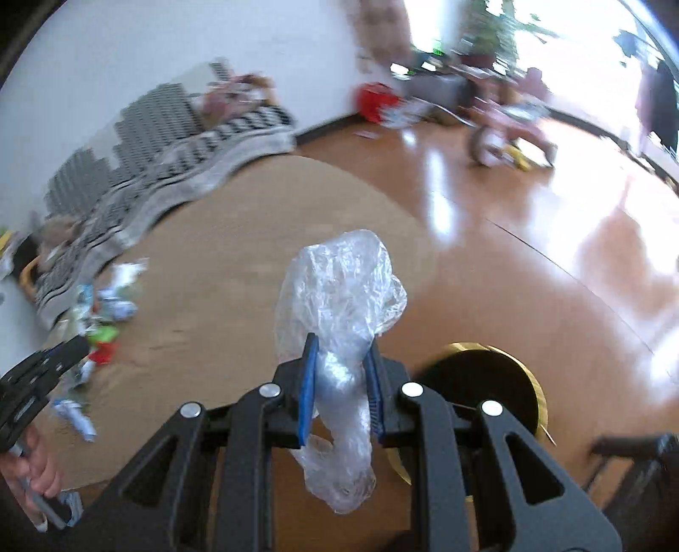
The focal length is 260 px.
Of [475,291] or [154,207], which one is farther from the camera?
[154,207]

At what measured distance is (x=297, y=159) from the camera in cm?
51.7

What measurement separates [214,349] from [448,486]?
0.258m

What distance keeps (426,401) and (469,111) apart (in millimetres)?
2288

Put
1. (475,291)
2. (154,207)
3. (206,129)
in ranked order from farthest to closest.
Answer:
(206,129) > (154,207) > (475,291)

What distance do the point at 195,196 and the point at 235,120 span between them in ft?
1.281

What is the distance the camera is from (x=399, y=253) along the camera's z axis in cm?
27.1

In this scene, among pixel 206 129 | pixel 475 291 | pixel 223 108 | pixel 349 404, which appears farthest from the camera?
pixel 206 129

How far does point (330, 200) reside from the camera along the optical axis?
0.369m

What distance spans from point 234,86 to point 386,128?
4.017 feet

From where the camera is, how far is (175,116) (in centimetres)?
105.4

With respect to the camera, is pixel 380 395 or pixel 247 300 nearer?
pixel 380 395

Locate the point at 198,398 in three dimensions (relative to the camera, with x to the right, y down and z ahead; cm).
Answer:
(-14.0, 11.8, 20.8)

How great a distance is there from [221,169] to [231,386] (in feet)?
3.272

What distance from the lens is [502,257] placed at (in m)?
0.755

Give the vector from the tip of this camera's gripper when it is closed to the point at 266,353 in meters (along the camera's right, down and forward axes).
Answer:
(-0.070, 0.034, 0.098)

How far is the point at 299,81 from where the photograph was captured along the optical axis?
59.47 inches

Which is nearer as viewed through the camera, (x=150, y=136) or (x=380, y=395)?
(x=380, y=395)

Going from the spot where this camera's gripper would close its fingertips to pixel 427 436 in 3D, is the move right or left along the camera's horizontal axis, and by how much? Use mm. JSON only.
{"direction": "right", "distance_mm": 21}

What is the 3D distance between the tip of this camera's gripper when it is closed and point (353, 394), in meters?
0.030

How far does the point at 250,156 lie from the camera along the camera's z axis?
3.218 ft

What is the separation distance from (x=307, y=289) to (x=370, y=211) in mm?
230

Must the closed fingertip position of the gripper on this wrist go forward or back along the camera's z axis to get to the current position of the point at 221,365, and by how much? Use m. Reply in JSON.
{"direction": "forward", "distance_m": 0.099}

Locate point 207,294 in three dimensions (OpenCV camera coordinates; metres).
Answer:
(-0.170, 0.021, 0.300)

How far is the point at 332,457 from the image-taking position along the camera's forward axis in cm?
10.0

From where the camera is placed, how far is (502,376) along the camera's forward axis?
14.11 inches

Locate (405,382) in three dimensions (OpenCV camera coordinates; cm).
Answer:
(2.2, 3.5, 8.0)
